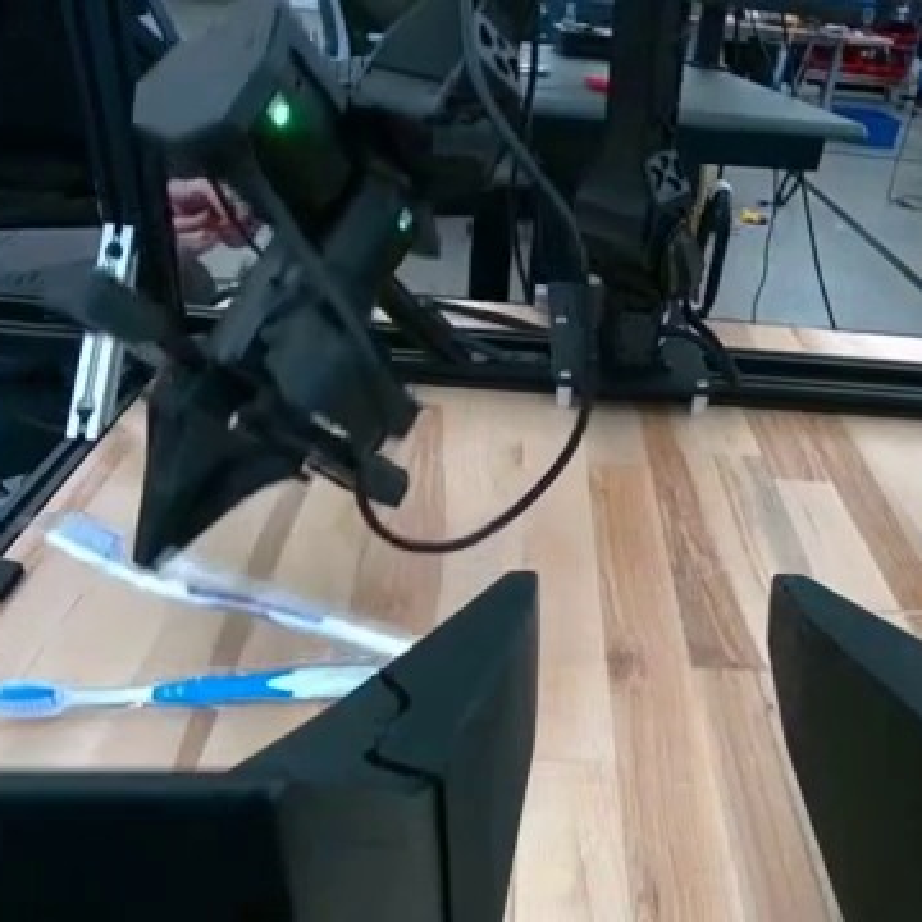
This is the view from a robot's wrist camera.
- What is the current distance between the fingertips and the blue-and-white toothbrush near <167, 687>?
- I'd put it at 33 cm.
